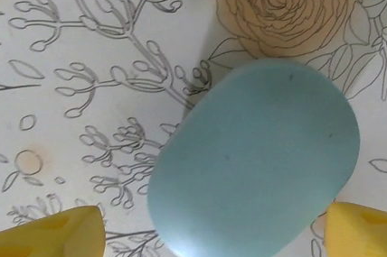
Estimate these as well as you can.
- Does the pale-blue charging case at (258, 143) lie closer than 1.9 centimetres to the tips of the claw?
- no
